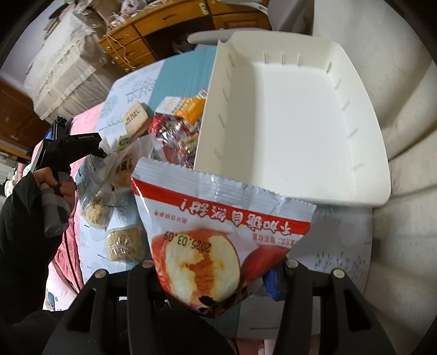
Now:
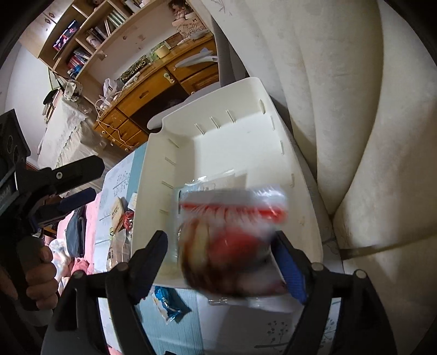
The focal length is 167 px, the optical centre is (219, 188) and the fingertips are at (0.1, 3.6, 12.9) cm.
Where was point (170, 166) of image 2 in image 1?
[227, 79]
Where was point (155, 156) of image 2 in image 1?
[220, 62]
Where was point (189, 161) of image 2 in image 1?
[248, 82]
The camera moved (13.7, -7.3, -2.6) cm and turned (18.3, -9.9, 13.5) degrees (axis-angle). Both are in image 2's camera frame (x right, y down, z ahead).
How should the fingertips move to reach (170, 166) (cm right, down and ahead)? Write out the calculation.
Match in image 1: (227, 79)
Lens distortion: significant, but it mostly cancels in the depth
Without the rotation = (227, 79) rotated by (-18.3, 9.9, -13.5) degrees = (236, 141)
Disparity in x = 236 − 170 = 66 px
Pixels from centre = 236 − 219 = 17 px
Depth = (focal length × move right − pixels from centre × move ahead) ÷ disparity = (167 × 13.7 − 17 × (-2.6)) ÷ 66 = (2287.9 − (-44.2)) ÷ 66 = 2332.1 ÷ 66 = 35.3 cm
Right of the camera ≈ -10.7 cm
Down from the camera ≈ -4.8 cm
From the fingertips = (right, down, depth) − fingertips = (-10.7, -4.8, 35.3) − (0.1, 3.6, 12.9) = (-10.8, -8.4, 22.4) cm
If I closed now, would that point be between the fingertips? no
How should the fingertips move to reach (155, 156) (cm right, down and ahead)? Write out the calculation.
Match in image 1: (220, 62)
Lens distortion: significant, but it mostly cancels in the depth
Without the rotation = (220, 62) rotated by (-18.3, 9.9, -13.5) degrees = (227, 130)
Disparity in x = 227 − 155 = 72 px
Pixels from centre = 227 − 219 = 8 px
Depth = (focal length × move right − pixels from centre × move ahead) ÷ disparity = (167 × 13.7 − 8 × (-2.6)) ÷ 72 = (2287.9 − (-20.8)) ÷ 72 = 2308.7 ÷ 72 = 32.1 cm
Right of the camera ≈ -13.0 cm
Down from the camera ≈ -6.5 cm
From the fingertips = (right, down, depth) − fingertips = (-13.0, -6.5, 32.1) − (0.1, 3.6, 12.9) = (-13.1, -10.1, 19.2) cm
If I closed now, would that point be between the fingertips? no
